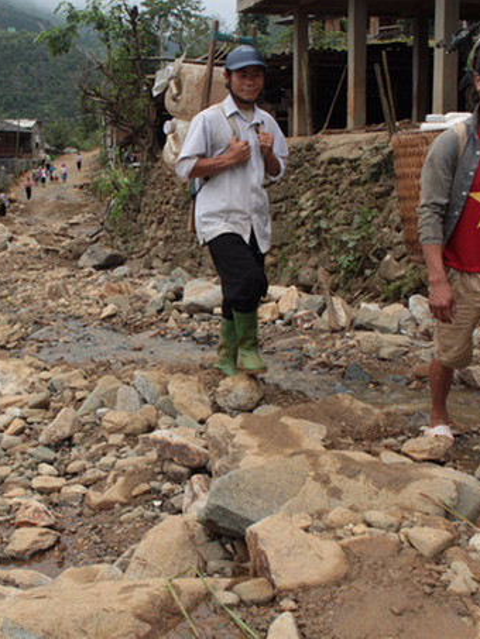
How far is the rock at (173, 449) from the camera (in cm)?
376.8
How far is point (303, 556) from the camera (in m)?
2.32
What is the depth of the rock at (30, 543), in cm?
335.2
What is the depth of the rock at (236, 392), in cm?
442.6
